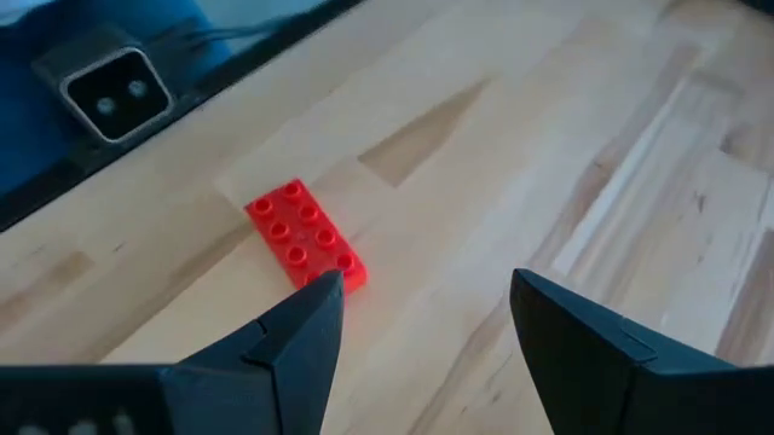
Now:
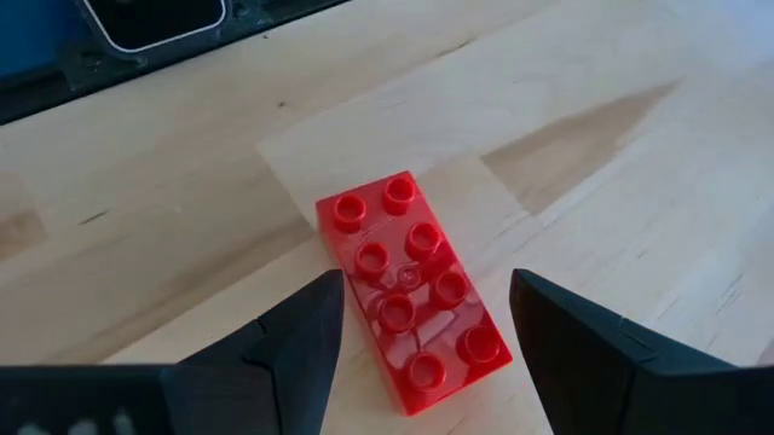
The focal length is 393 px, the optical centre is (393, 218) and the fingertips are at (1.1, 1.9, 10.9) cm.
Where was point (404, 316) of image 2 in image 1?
[299, 257]
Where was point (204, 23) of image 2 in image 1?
[160, 110]
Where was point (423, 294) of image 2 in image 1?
[310, 243]
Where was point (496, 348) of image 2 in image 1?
[352, 263]
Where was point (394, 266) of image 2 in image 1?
[292, 232]
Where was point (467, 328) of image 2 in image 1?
[337, 255]
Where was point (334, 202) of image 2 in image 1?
[253, 204]
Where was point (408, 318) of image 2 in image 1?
[302, 257]
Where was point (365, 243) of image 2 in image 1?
[274, 223]
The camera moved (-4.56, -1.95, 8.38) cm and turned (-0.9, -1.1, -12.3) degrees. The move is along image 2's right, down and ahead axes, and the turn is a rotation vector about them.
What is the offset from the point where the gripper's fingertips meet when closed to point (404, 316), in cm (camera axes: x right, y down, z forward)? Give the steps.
Same point in image 1: (299, 257)
Lens distortion: small
Corrected for the turn = (299, 257) rotated by (0.9, 1.1, 12.3) degrees = (302, 231)
Shift in x = 302 - 404 = -102 px
Pixels from centre = 302 - 393 = -91 px
Depth = (focal length × move right - pixels from centre × move ahead) / shift = (393 × (-4.56) - (-91) × 8.38) / (-102) = (-1792.08 - (-762.58)) / (-102) = -1029.5 / (-102) = 10.1 cm
Right of the camera = (x - centre x) × depth / focal length = (404 - 393) × 10.1 / 393 = 0.3 cm
Down from the camera = (y - centre y) × depth / focal length = (316 - 218) × 10.1 / 393 = 2.5 cm
Offset = (right, down, depth) - fingertips = (0.3, 2.5, 10.1) - (1.1, 1.9, 10.9) = (-0.8, 0.6, -0.8) cm
Is that point where the fingertips would close? yes
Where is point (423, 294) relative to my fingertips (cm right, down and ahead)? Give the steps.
Same point in image 1: (310, 243)
Lens distortion: small
Corrected for the turn = (310, 243) rotated by (0.9, 1.1, 12.3) degrees = (315, 219)
Shift in x = 315 - 423 = -108 px
Pixels from centre = 315 - 393 = -78 px
Depth = (focal length × move right - pixels from centre × move ahead) / shift = (393 × (-4.56) - (-78) × 8.38) / (-108) = (-1792.08 - (-653.64)) / (-108) = -1138.44 / (-108) = 10.5 cm
Right of the camera = (x - centre x) × depth / focal length = (423 - 393) × 10.5 / 393 = 0.8 cm
Down from the camera = (y - centre y) × depth / focal length = (294 - 218) × 10.5 / 393 = 2.0 cm
Offset = (right, down, depth) - fingertips = (0.8, 2.0, 10.5) - (1.1, 1.9, 10.9) = (-0.3, 0.1, -0.4) cm
Is that point where the fingertips would close? yes
